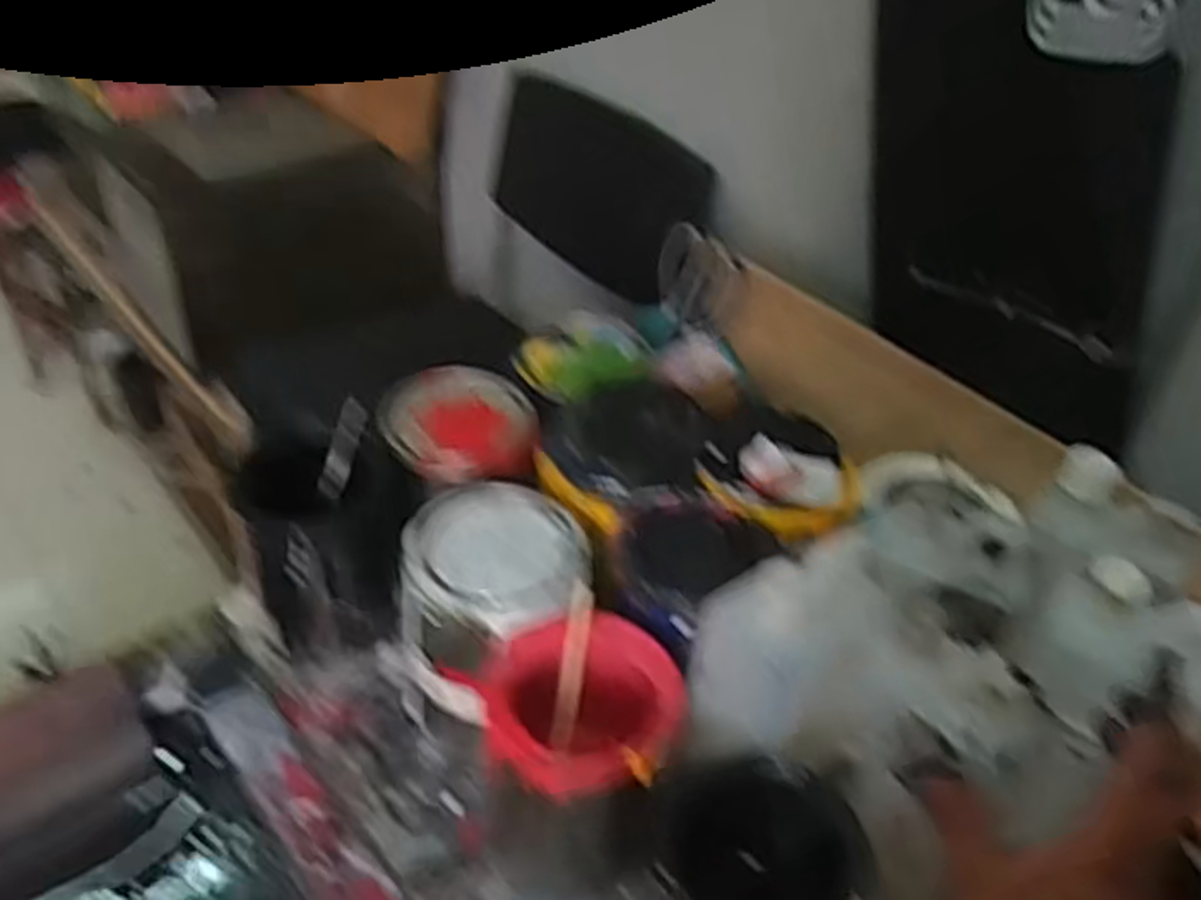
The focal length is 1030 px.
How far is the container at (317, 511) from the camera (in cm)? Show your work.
Edges: (291, 419), (365, 646)
Physical size: about 16.7 cm
Apparent size = sqrt((365 - 291)^2 + (646 - 419)^2) = 239 px
Depth = focal length * physical size / apparent size = 1030 * 16.7 / 239 = 72.0 cm
